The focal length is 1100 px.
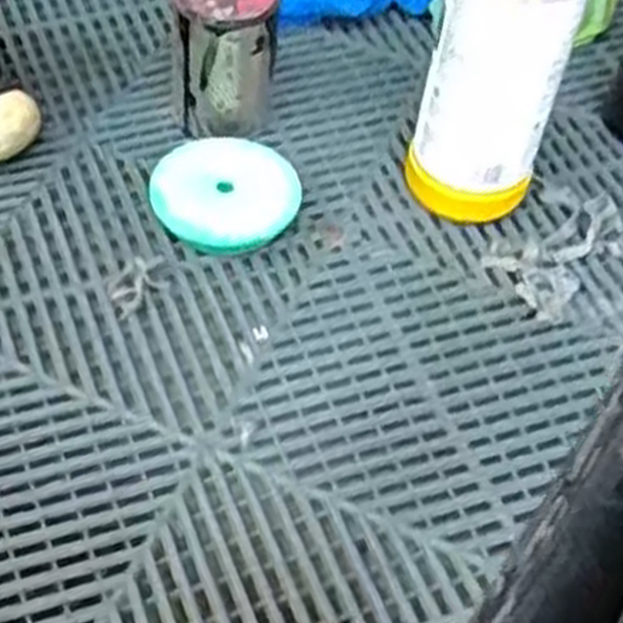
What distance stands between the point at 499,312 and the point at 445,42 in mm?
170

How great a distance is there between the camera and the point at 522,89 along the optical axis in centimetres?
68.0

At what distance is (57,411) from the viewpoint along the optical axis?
2.044 feet

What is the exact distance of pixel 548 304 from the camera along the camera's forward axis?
2.319ft

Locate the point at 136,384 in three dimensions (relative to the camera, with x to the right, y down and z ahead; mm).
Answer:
(-106, 44, 655)

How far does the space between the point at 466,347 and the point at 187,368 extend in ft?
0.565

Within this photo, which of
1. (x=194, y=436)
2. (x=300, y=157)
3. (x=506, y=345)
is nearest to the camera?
(x=194, y=436)

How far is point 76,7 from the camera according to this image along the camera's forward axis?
892mm

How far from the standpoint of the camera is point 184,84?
30.22 inches

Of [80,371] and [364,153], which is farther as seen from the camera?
[364,153]

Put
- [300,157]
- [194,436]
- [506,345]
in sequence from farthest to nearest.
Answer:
[300,157] > [506,345] > [194,436]

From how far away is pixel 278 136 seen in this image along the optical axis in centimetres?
80.0

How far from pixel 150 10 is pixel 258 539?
49.2 cm

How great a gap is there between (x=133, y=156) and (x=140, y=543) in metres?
0.308

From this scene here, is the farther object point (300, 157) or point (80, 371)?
point (300, 157)

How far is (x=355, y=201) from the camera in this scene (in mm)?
761

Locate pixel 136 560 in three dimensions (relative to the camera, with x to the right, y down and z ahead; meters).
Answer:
(-0.092, 0.131, 0.569)

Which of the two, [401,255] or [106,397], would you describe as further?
[401,255]

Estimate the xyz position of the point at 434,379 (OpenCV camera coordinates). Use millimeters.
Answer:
(73, 41, 669)

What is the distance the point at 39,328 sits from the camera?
2.209 feet

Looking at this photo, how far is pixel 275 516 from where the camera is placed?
0.601m

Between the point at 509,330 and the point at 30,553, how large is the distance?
322 millimetres

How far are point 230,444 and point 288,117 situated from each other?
296 millimetres
